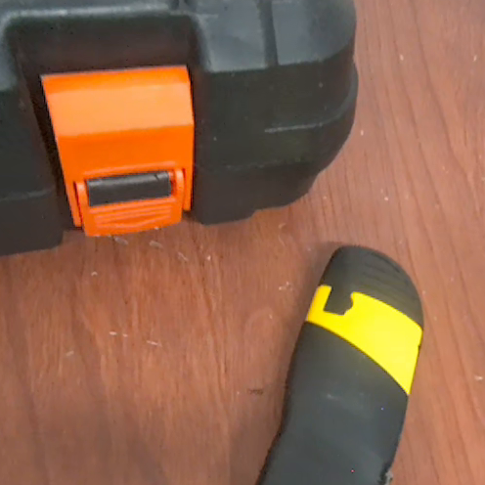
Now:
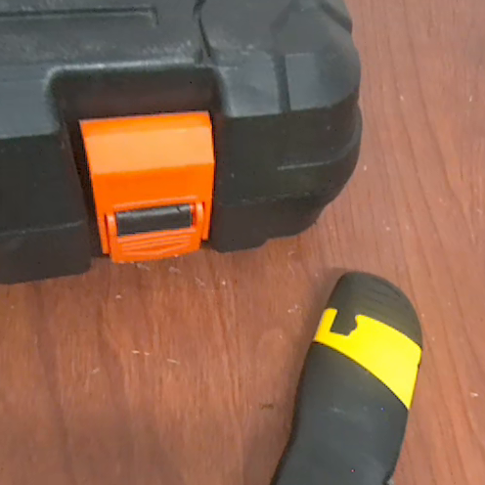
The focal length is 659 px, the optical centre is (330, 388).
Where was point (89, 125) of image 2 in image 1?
[52, 81]
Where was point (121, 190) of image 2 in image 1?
[91, 154]
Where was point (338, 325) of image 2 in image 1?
[333, 303]
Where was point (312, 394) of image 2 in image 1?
[304, 379]
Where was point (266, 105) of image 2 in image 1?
[250, 58]
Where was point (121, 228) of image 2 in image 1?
[93, 197]
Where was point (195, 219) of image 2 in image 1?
[174, 187]
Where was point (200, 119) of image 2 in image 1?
[178, 75]
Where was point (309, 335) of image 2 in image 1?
[301, 315]
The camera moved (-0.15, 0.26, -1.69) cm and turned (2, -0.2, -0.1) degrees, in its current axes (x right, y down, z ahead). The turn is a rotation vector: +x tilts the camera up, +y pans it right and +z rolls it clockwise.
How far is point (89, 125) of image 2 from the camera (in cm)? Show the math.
Match in image 1: (52, 81)
Lens distortion: small, but non-square pixels can throw off triangulation
Estimated depth ≈ 18.1 cm
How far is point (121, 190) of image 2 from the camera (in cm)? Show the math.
Match in image 1: (91, 154)
Lens distortion: small, but non-square pixels can throw off triangulation
Estimated depth ≈ 19.3 cm
